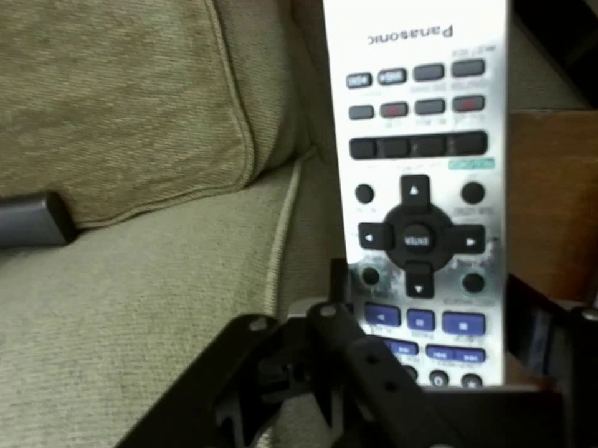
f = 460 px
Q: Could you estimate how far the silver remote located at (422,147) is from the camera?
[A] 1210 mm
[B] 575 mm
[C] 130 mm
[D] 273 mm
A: [C]
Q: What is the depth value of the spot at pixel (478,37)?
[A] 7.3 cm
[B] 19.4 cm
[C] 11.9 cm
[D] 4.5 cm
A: [C]
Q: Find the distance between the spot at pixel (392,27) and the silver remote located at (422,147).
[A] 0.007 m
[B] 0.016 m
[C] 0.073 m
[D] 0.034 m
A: [D]
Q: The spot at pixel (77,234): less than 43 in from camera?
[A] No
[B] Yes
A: [B]
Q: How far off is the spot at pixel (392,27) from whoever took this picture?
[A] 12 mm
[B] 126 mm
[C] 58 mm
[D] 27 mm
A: [B]
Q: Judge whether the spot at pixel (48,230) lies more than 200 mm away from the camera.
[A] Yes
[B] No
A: [A]
